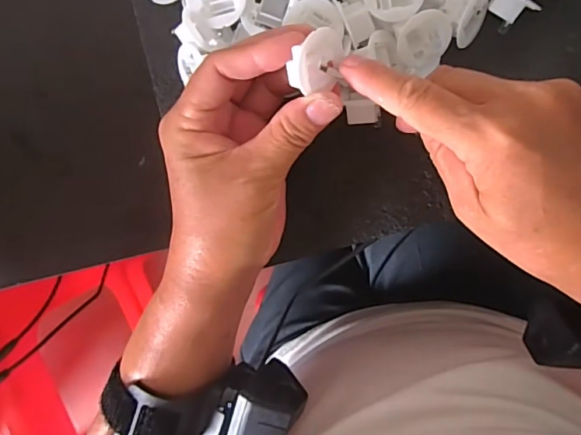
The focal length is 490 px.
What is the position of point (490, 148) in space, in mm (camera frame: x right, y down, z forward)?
(78, -27, 182)

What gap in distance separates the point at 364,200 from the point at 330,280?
0.643 feet

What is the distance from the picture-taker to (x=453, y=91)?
0.664ft

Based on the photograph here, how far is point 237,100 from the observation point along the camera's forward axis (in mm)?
261

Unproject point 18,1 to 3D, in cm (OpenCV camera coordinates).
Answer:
(-16.9, -13.6, 30.6)

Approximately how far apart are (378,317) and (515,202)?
241 millimetres

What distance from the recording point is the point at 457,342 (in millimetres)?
344

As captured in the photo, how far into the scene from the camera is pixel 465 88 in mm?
201

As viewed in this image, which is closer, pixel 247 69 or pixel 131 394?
pixel 247 69

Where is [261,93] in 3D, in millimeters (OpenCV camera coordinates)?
(-15, -68, 262)

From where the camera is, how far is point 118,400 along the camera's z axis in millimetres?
263

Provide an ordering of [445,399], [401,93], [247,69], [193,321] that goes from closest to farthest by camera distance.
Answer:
[401,93]
[247,69]
[193,321]
[445,399]

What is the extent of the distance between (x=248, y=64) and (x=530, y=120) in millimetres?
125

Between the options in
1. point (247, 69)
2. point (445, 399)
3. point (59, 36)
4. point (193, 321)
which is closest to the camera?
point (247, 69)

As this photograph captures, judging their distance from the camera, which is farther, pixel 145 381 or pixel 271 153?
pixel 145 381

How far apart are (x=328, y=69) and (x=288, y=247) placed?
4.12 inches

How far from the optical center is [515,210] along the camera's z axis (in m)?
0.190

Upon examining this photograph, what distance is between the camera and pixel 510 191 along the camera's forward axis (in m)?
0.187

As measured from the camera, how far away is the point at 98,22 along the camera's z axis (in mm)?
337

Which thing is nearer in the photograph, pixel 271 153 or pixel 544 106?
pixel 544 106

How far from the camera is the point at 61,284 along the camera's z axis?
68.9 centimetres

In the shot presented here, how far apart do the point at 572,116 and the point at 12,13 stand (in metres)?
0.322
